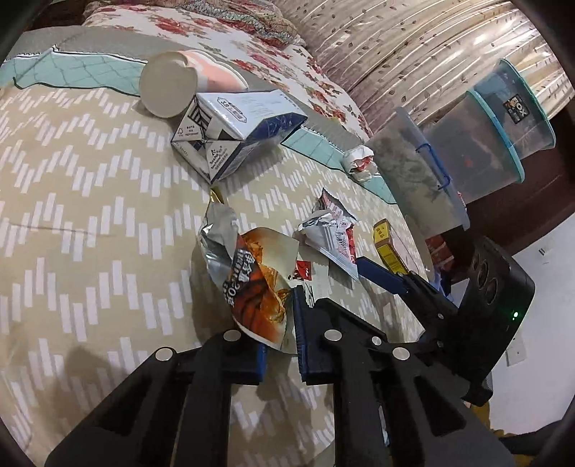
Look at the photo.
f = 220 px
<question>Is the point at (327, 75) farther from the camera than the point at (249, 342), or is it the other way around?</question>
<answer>the point at (327, 75)</answer>
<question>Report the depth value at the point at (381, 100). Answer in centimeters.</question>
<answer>108.5 cm</answer>
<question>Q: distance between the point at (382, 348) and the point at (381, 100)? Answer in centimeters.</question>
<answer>150.8 cm</answer>
